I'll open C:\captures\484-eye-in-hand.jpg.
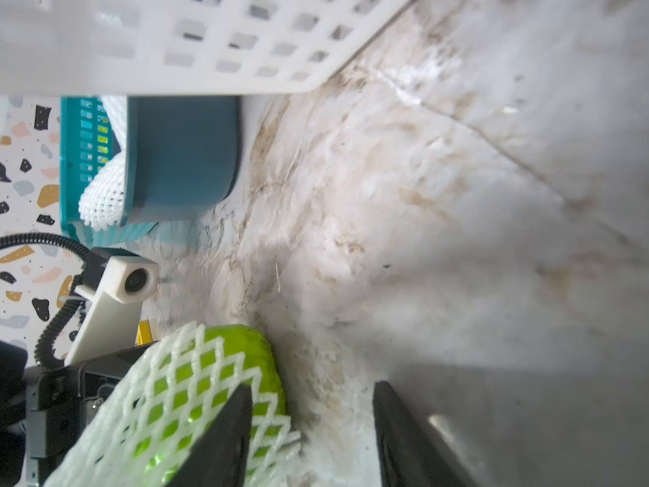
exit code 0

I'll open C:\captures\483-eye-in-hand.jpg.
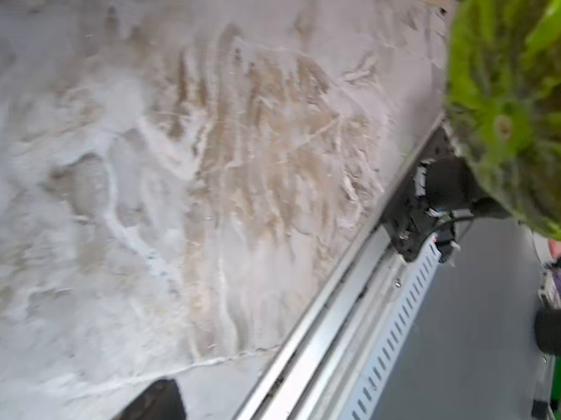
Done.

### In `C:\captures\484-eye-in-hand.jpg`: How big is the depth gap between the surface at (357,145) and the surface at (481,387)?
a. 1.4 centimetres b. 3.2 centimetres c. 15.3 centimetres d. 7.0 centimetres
b

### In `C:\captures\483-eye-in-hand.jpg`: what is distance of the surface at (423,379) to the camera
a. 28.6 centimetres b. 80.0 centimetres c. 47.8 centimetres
c

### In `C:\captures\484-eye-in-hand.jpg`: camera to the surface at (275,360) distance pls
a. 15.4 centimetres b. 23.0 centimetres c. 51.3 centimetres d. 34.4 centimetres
a

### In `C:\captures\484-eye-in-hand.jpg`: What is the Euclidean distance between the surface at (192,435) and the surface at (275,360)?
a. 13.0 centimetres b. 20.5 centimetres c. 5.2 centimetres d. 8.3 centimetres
c

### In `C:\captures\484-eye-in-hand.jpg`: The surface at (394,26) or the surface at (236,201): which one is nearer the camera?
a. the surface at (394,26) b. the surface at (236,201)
a

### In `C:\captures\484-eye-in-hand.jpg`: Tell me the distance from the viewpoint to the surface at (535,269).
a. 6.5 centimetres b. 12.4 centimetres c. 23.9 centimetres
a

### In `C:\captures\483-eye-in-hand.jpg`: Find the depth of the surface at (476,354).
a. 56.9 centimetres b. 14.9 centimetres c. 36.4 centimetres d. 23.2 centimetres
a

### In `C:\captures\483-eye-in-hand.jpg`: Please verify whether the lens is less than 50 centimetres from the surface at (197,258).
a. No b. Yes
b

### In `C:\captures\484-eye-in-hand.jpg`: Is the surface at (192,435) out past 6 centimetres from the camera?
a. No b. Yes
b

